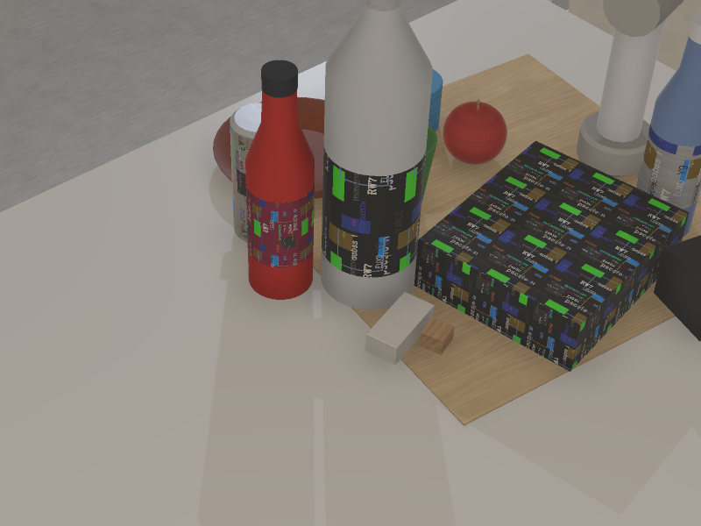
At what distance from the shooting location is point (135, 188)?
1.326m

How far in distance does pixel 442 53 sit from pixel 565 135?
19.8 cm

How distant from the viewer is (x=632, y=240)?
1198mm

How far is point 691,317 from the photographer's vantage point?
118.7 centimetres

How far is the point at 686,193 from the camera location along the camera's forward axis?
4.103 ft

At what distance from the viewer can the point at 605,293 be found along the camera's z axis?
3.758 ft

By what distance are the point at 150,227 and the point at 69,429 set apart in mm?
260

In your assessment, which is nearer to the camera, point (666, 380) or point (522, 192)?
point (666, 380)

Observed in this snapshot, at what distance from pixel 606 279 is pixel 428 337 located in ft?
0.539

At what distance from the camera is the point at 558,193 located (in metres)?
1.246

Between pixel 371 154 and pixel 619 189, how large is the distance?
0.292 m

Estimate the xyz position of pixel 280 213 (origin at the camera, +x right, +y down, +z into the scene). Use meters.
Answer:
(-0.060, -0.043, 1.143)

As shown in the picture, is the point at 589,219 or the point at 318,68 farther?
the point at 318,68

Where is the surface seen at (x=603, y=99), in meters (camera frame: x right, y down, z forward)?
(0.256, -0.165, 1.337)

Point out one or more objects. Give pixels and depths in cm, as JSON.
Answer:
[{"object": "box", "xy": [399, 328], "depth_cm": 115.6}]

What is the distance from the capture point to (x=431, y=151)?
1.244 metres

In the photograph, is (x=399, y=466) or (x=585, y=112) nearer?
(x=399, y=466)

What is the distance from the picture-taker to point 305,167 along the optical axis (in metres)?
1.127
